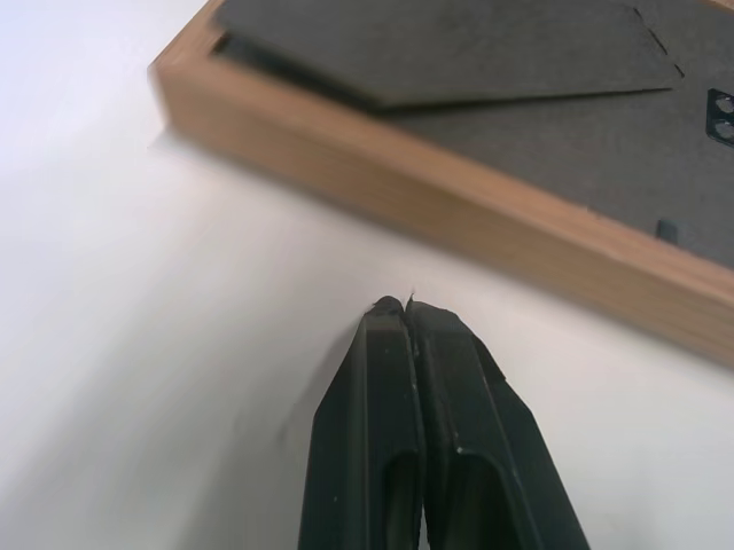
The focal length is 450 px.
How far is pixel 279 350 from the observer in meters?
0.09

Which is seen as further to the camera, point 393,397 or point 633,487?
point 633,487

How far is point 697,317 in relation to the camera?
0.321ft

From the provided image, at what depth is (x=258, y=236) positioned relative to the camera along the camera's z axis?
102 millimetres

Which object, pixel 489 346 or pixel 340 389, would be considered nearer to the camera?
pixel 340 389

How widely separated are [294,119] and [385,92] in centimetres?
1.9

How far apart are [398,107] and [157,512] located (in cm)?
8.9

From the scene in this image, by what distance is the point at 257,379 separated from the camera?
9.1 centimetres

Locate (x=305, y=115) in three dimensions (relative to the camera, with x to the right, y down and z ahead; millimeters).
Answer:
(-12, -33, 91)

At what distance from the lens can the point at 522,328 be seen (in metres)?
0.10

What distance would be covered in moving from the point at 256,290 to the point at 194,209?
2.4cm

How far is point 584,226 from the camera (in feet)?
0.31

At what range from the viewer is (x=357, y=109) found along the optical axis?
9.3 centimetres

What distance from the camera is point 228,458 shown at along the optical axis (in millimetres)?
84

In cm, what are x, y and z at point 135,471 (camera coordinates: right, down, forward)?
(-4.2, 3.5, 8.1)

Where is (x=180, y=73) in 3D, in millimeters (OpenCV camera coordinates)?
(-37, -41, 90)

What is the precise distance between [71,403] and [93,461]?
12mm

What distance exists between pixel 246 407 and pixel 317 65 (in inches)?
2.73

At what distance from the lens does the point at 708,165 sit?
0.356 feet

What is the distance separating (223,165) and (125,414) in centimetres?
5.8

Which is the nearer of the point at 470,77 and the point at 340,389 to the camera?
the point at 340,389
